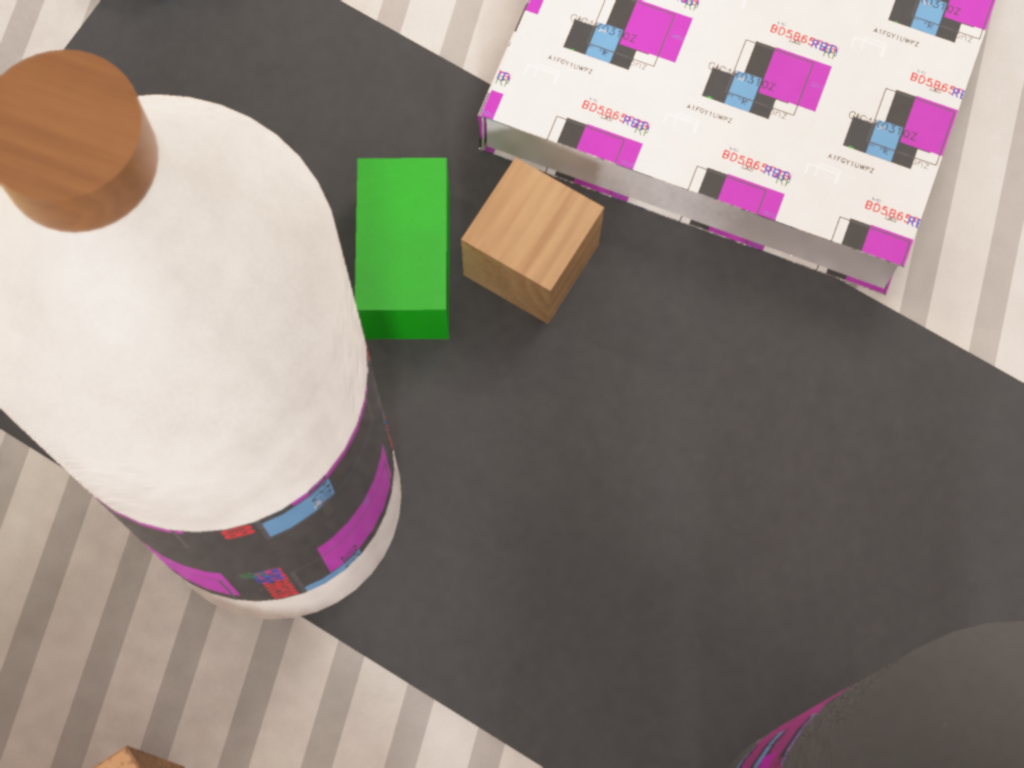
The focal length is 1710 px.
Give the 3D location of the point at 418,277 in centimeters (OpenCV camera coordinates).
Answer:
(-3.3, -3.7, 59.7)

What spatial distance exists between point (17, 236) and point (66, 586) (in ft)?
0.94

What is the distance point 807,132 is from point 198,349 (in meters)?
0.32

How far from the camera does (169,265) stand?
13.36 inches

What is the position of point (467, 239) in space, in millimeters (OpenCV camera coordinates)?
(-16, -51, 598)

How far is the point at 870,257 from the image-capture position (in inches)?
24.01

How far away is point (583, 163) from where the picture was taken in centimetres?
62.8

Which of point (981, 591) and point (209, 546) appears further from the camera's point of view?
point (981, 591)

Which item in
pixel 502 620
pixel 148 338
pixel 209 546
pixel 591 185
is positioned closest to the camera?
pixel 148 338

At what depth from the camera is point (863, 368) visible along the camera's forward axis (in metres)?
0.62

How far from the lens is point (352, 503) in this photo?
1.652 ft

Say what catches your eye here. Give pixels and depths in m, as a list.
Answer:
- bottle (189, 336): 0.352 m

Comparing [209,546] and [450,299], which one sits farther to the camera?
[450,299]

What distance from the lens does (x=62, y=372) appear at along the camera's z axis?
35.6 centimetres

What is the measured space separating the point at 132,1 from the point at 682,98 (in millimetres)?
219

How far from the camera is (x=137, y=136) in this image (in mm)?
310

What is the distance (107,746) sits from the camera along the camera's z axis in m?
0.58

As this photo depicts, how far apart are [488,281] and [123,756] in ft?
0.73
